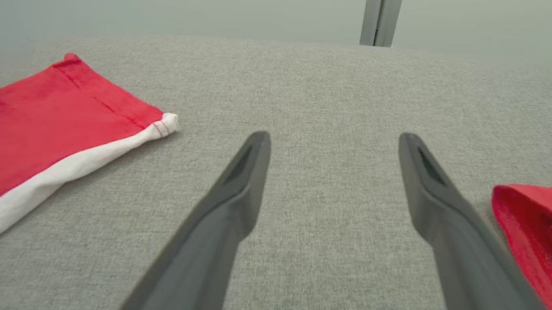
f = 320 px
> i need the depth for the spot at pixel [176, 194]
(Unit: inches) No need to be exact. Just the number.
8
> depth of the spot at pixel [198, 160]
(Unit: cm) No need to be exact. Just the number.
23
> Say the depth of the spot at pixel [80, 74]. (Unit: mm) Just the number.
304
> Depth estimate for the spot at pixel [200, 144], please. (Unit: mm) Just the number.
245
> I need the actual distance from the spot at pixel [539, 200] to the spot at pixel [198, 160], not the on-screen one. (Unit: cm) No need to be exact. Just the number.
21
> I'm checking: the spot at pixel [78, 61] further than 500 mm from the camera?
No.
